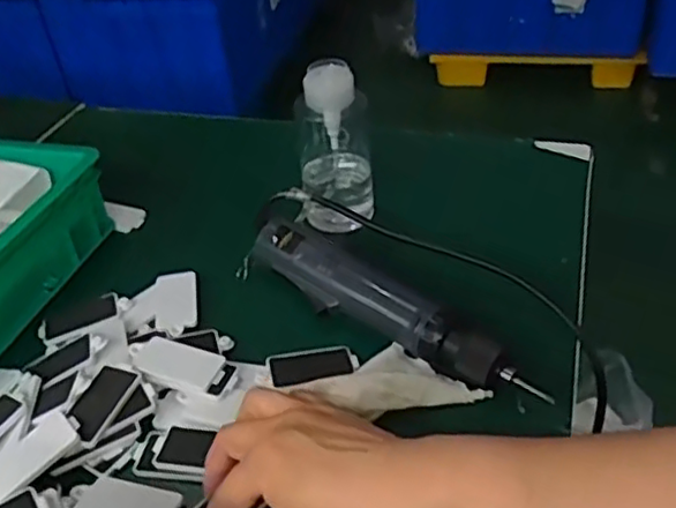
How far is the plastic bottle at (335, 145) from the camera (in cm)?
62.5
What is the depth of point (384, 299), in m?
0.508
